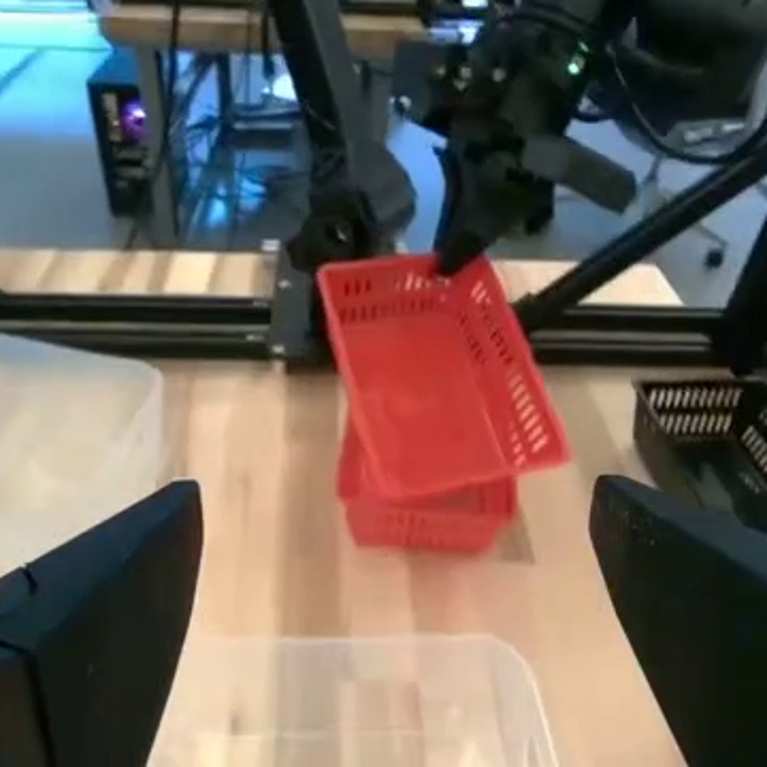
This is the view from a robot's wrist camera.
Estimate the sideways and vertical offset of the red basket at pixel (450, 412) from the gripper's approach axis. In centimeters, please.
Right 7.2 centimetres, down 12.7 centimetres.
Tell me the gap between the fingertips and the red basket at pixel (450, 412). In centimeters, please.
38.9 centimetres.
